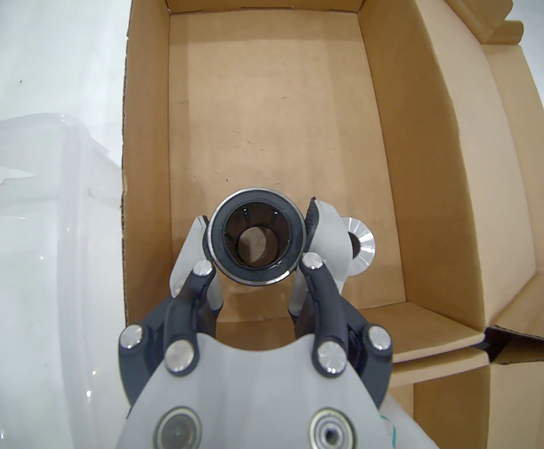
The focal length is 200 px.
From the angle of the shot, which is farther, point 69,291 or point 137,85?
point 69,291

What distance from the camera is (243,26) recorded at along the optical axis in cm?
19.6

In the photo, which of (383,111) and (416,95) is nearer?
(416,95)

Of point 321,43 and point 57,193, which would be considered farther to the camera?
point 321,43

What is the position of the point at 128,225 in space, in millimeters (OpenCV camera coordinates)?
(-76, 5, 110)

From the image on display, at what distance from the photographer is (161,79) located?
0.169 m

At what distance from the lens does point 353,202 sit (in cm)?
18.3

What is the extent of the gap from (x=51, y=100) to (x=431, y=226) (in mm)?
363

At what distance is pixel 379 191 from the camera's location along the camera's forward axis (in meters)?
0.185

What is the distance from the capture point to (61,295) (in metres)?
0.164

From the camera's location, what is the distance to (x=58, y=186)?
0.564 feet

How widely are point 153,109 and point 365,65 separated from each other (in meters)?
0.207

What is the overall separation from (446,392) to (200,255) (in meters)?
0.210

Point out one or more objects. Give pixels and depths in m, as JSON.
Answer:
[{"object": "bearing", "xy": [258, 199], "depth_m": 0.111}, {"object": "shiny silver disc", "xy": [361, 249], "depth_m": 0.127}]

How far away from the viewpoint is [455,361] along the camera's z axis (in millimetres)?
108

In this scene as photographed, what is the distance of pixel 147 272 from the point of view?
12.5cm

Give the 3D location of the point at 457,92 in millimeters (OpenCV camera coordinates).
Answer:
(138, -89, 134)

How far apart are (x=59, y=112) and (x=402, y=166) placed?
325 mm
